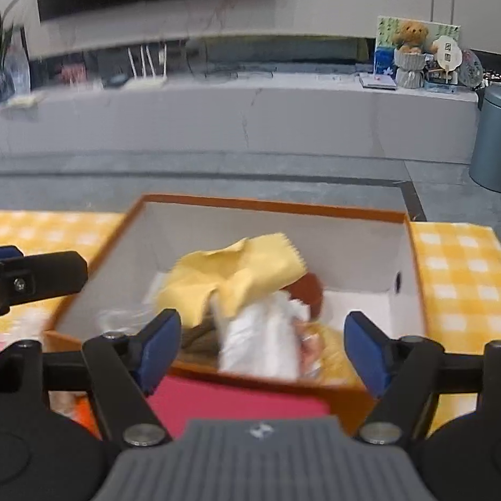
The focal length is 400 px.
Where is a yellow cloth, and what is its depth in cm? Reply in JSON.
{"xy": [250, 269], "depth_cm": 31.0}
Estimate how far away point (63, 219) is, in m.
0.604
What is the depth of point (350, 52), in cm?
171.4
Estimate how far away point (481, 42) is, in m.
1.544
